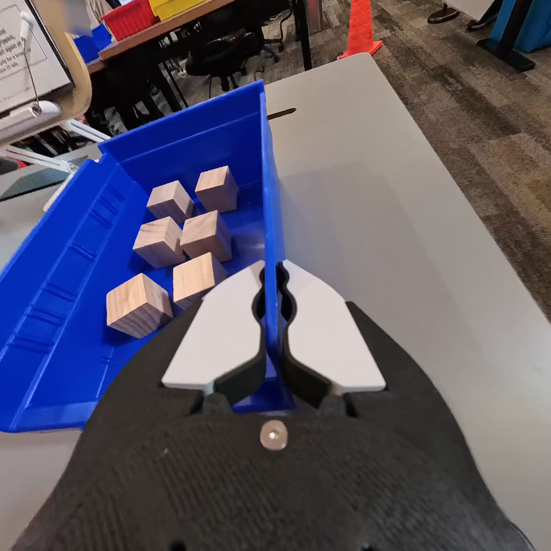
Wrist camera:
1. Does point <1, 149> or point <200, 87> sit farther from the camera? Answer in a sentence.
Of the two, point <1, 149> and point <200, 87>, the farther is point <200, 87>.
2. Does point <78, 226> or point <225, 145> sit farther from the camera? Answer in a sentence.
Of the two, point <78, 226> and point <225, 145>, the farther is point <225, 145>.
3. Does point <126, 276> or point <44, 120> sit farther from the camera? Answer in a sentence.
Of the two, point <126, 276> and point <44, 120>, the farther is point <44, 120>.
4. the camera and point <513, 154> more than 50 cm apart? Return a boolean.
true
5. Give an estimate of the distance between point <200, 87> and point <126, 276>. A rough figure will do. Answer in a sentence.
The straight-line distance between point <200, 87> and point <126, 276> is 389 cm.
